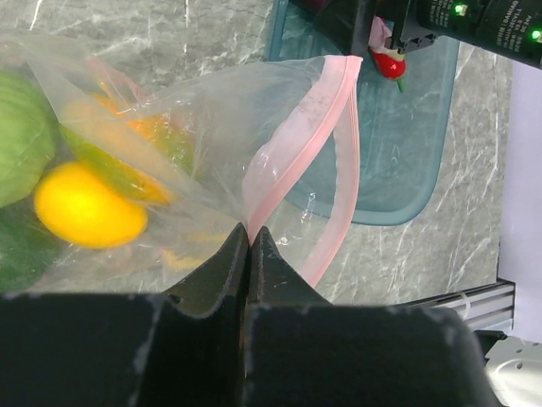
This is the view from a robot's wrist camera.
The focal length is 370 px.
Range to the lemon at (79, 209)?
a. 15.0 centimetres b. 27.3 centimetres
b
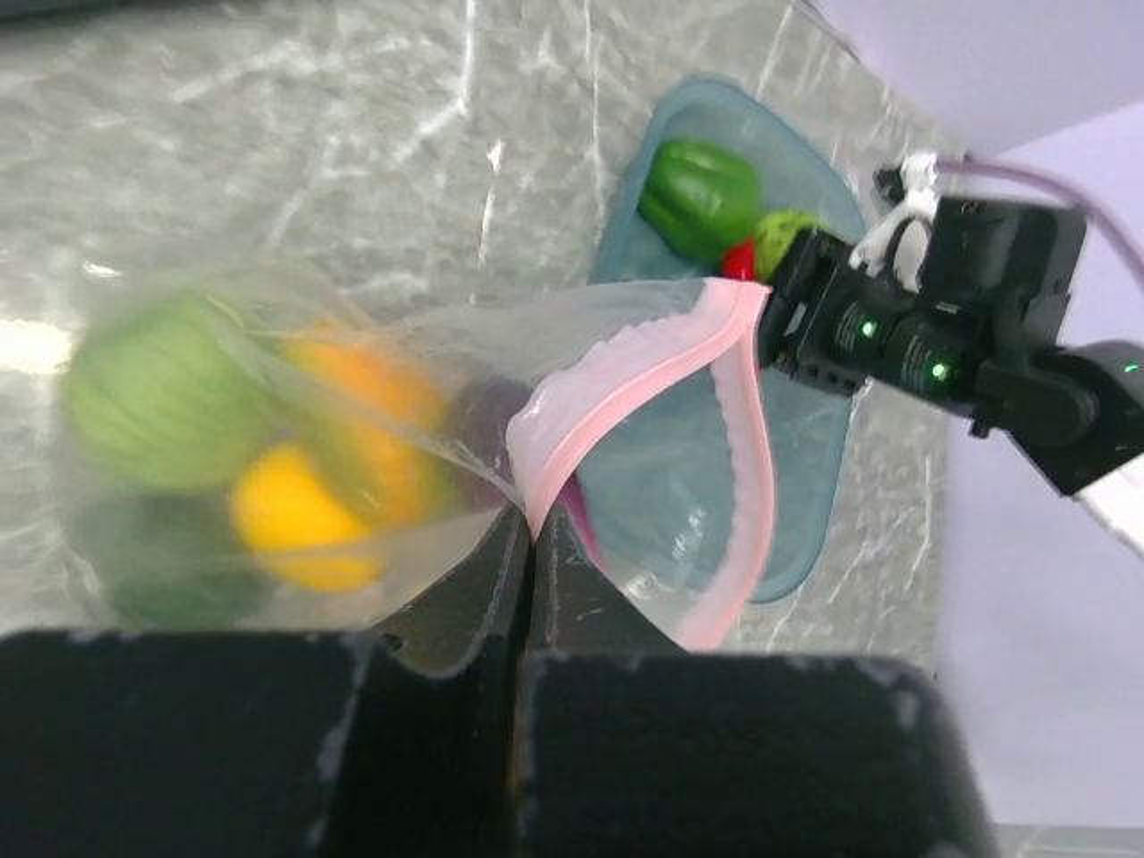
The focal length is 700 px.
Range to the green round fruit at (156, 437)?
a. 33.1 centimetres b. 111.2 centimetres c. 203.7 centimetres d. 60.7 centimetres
a
